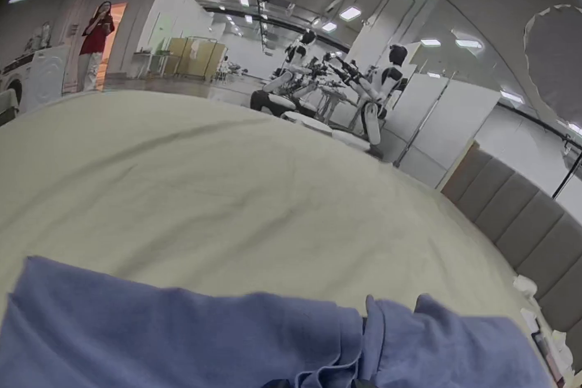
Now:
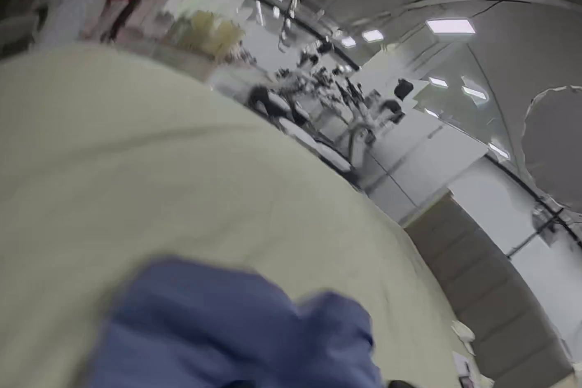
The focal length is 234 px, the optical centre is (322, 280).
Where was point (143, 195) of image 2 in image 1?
[147, 193]
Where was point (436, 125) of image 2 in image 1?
[442, 85]
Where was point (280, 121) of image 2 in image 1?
[286, 114]
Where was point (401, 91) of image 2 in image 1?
[396, 57]
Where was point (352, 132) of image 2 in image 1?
[362, 111]
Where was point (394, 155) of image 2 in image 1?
[410, 124]
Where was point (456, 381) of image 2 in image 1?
[529, 339]
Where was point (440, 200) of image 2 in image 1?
[468, 153]
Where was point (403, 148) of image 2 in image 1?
[418, 117]
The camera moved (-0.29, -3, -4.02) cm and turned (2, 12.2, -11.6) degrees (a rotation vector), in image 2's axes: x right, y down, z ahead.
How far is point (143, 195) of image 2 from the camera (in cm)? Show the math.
Match in image 1: (147, 193)
Lens distortion: too large to triangulate
Estimated depth ~ 18.6 cm
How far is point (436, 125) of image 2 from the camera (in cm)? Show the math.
Match in image 1: (442, 85)
Lens distortion: too large to triangulate
Estimated depth ~ 277.6 cm
